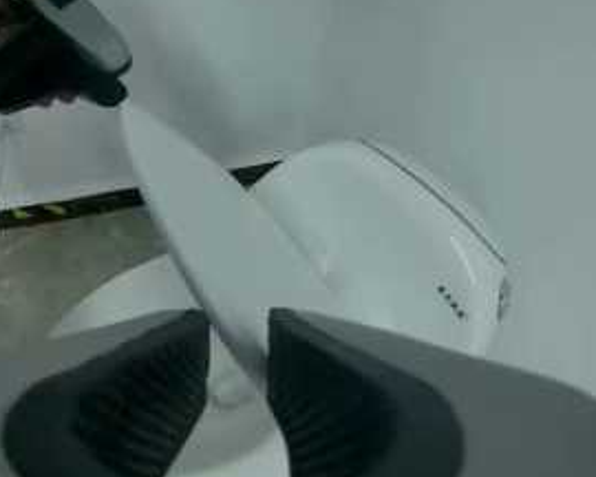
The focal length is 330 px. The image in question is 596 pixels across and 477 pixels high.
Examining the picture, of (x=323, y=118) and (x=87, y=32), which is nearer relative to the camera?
(x=87, y=32)

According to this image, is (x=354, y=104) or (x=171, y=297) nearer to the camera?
(x=171, y=297)

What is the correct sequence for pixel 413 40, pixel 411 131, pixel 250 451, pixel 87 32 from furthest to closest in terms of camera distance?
pixel 411 131, pixel 413 40, pixel 250 451, pixel 87 32

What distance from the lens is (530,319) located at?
0.59m

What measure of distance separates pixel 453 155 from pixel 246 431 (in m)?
0.60

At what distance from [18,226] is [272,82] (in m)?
0.92

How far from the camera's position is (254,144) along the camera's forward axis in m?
1.08

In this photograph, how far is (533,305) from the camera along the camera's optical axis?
57.9cm

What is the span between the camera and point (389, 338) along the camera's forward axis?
0.10m

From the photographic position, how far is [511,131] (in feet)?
1.71

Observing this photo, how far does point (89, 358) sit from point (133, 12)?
79.4cm

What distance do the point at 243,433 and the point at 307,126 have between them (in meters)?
0.92

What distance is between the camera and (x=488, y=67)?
0.51 meters

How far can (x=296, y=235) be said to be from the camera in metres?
0.54

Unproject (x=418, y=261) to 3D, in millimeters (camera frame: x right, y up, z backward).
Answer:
(149, -32, -422)

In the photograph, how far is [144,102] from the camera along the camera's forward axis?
2.530 ft

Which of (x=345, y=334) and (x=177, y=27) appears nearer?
(x=345, y=334)

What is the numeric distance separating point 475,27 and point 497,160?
24.0 centimetres

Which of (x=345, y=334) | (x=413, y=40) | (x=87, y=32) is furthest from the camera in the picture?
(x=413, y=40)

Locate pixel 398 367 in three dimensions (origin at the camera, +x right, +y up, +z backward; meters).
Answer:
(0.024, -0.031, -0.082)

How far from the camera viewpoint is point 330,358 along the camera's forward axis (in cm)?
9.2

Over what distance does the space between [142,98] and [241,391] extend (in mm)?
734

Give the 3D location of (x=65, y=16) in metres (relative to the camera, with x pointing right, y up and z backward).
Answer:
(-0.141, 0.128, -0.140)
